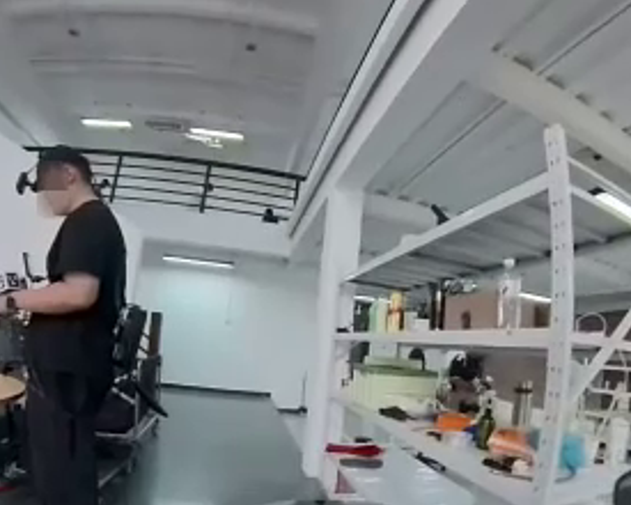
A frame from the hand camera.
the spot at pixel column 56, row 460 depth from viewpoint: 98 cm
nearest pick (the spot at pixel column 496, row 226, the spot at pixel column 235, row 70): the spot at pixel column 496, row 226
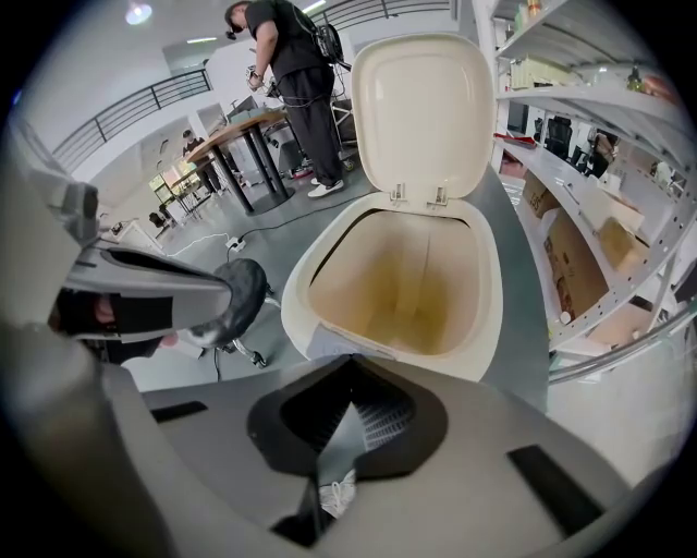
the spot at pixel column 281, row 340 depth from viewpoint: 55 cm
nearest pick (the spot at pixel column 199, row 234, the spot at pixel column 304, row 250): the spot at pixel column 304, row 250
